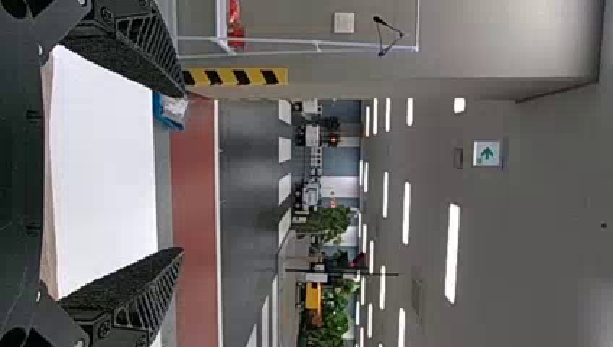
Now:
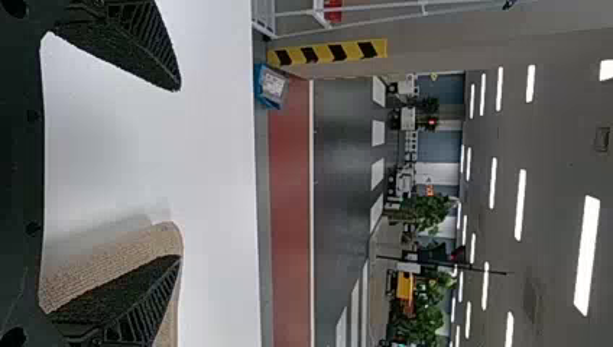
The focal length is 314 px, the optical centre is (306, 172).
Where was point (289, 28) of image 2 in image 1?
[193, 50]
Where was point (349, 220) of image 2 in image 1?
[256, 236]
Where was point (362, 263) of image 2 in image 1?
[271, 279]
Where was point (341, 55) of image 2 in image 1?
[245, 80]
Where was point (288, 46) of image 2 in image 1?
[192, 68]
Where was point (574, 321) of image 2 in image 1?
[445, 309]
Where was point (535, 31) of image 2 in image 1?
[404, 74]
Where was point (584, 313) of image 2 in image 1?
[452, 301]
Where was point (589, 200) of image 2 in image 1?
[452, 207]
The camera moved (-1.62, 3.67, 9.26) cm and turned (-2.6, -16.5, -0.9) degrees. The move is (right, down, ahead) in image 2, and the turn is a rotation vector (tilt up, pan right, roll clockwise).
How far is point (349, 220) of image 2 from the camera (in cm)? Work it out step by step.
In image 1: (256, 236)
Lens distortion: small
Corrected for the turn = (256, 236) rotated by (2.6, 16.5, 0.9) degrees = (346, 221)
Shift in x = 346 − 349 = -3 px, too small to triangulate
Depth by eye ≈ 495.4 cm
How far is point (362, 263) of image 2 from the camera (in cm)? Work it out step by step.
In image 1: (271, 279)
Lens distortion: small
Corrected for the turn = (271, 279) rotated by (2.6, 16.5, 0.9) degrees = (360, 264)
Shift in x = 360 − 362 = -2 px, too small to triangulate
Depth by eye ≈ 605.0 cm
